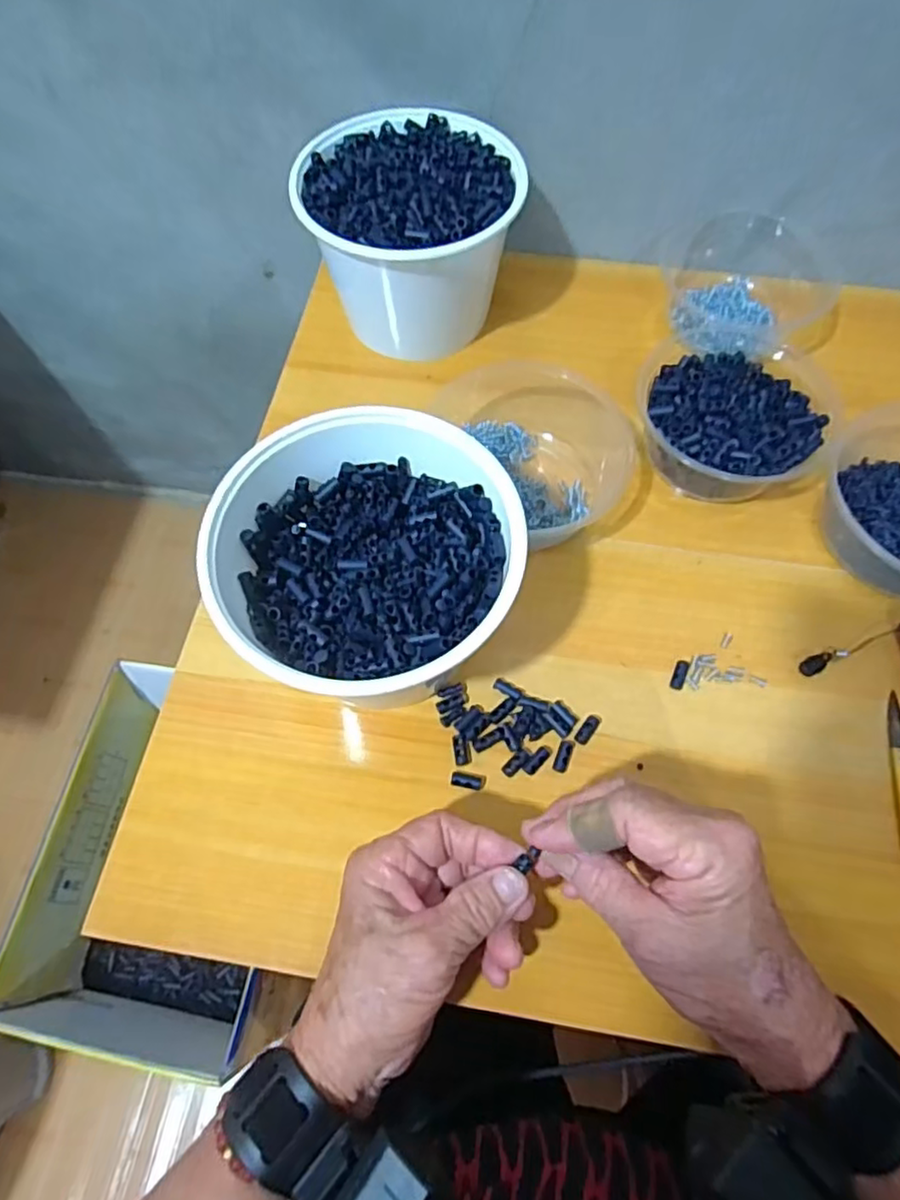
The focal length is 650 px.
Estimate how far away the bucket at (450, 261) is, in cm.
52.0
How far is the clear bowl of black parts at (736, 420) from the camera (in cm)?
47.5
